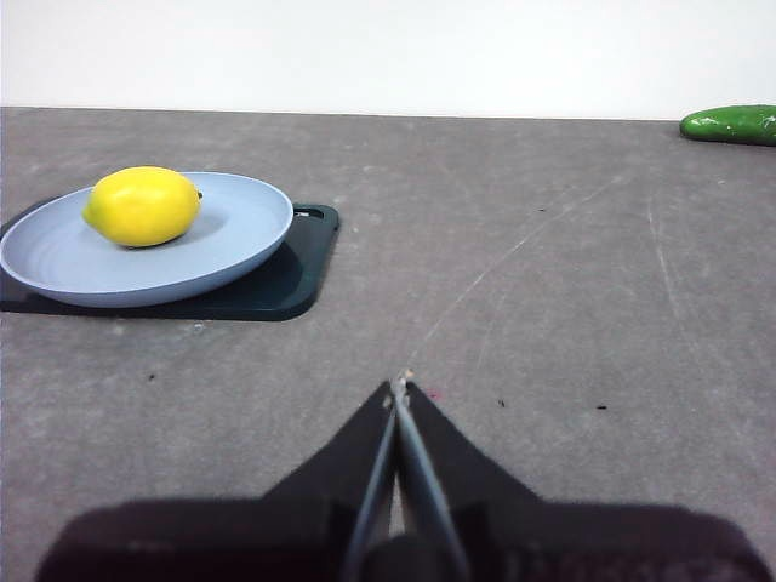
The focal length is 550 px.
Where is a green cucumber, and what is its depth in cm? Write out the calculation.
Pixel: (729, 123)
Edges: (727, 107), (727, 142)
Apparent span = 142 - 107 = 35 px
Actual span ≈ 4.1 cm
Distance from the camera = focal length × actual span / apparent span = 550 × 4.1 / 35 = 64.4 cm
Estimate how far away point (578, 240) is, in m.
0.444
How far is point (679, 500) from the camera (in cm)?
24.6
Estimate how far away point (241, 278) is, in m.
0.385
